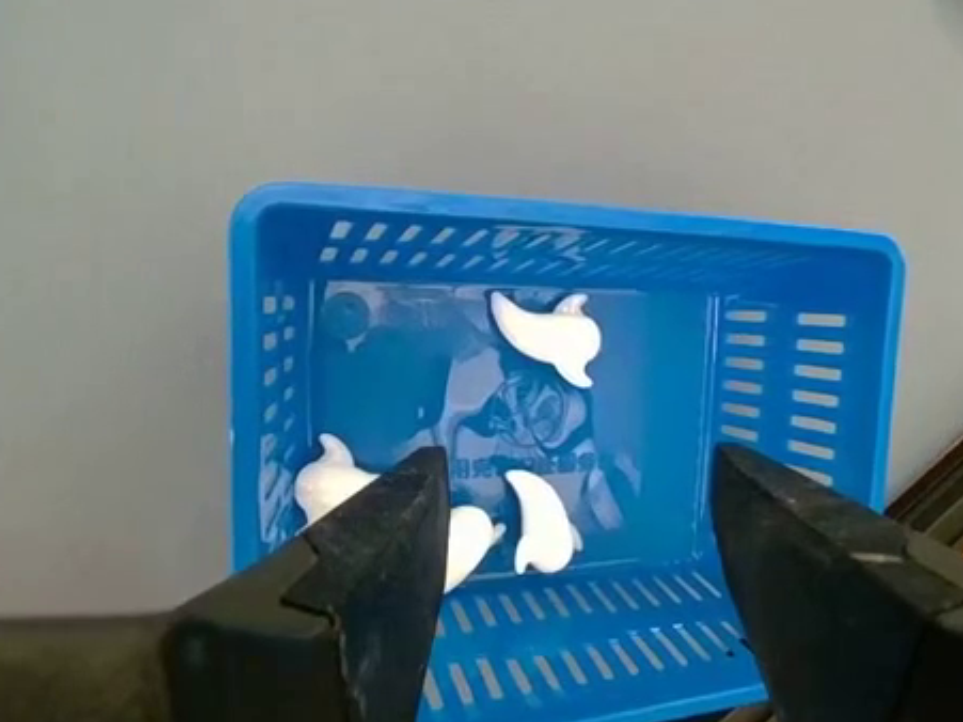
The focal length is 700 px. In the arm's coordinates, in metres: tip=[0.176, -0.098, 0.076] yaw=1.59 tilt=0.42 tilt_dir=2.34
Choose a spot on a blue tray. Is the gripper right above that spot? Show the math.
Blue tray: at (560, 436)
Spot straight below the gripper: (452, 413)
Offset right in the image ≈ 0.033 m
Offset up in the image ≈ -0.009 m
Image right, in the arm's axes = (cos(yaw), sin(yaw)) = (cos(1.59), sin(1.59)) = (-0.019, 1.000)
Image up, in the arm's axes = (-sin(yaw), cos(yaw)) = (-1.000, -0.019)
Move = offset right · image right + offset up · image up = 0.033 · (-0.019, 1.000) + (-0.009) · (-1.000, -0.019) = (0.008, 0.033) m
New position = tip + move = (0.176, -0.098) + (0.008, 0.033) = (0.184, -0.065) m
Length of the move = √(0.008² + 0.033²) = 0.034 m
Lined up (within 0.02 m)? 0.034 ≥ 0.02, so no
